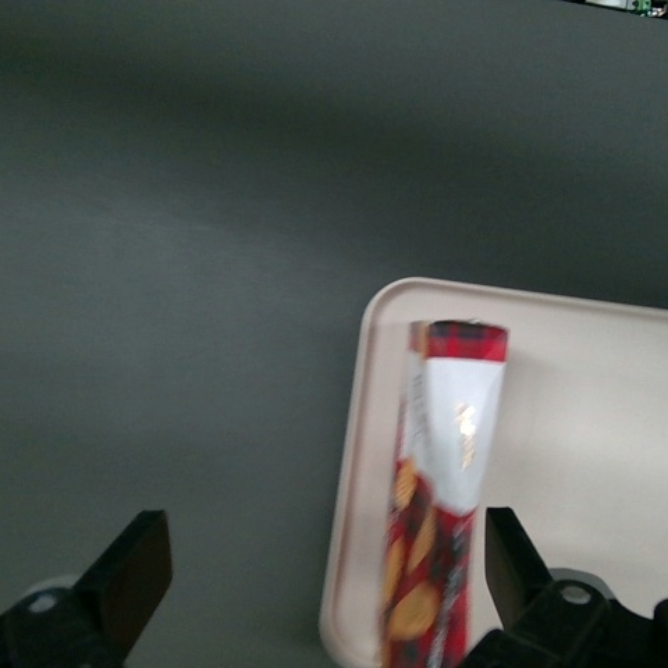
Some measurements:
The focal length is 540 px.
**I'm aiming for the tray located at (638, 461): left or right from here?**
Right

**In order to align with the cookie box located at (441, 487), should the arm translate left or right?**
Right

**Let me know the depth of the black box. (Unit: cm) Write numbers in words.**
Black box not visible

